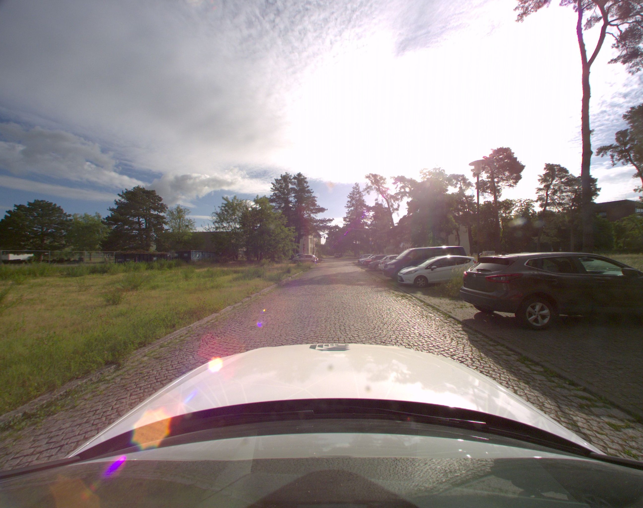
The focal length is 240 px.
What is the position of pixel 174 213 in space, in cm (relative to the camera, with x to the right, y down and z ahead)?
(-3809, -972, 6037)

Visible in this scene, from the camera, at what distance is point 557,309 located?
4923 millimetres

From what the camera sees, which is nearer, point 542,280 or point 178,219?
point 542,280

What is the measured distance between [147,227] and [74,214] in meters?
26.3

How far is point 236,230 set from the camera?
34.5 meters

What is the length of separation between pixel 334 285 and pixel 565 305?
801 centimetres

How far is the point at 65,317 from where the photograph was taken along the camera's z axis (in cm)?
600

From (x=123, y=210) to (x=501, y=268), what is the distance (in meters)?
73.4

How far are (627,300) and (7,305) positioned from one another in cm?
1445

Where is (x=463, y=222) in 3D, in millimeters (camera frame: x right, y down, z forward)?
(39959, -8524, 70022)

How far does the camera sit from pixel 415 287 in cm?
1141

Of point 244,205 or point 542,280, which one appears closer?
point 542,280

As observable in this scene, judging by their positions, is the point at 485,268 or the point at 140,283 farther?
the point at 140,283

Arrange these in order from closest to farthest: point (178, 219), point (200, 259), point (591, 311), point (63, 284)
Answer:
point (591, 311) → point (63, 284) → point (200, 259) → point (178, 219)

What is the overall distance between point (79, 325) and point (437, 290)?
36.6 feet

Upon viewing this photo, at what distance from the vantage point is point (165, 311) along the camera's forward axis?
19.6ft

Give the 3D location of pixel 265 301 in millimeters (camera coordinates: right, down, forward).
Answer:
(-2051, 1633, 8134)

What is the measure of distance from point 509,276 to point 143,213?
237 ft

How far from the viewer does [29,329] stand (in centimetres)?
481

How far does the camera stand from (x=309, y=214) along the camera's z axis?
6103 centimetres

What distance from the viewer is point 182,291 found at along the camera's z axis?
32.4 ft

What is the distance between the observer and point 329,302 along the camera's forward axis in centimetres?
735

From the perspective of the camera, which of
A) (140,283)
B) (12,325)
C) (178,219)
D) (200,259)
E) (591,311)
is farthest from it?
(178,219)
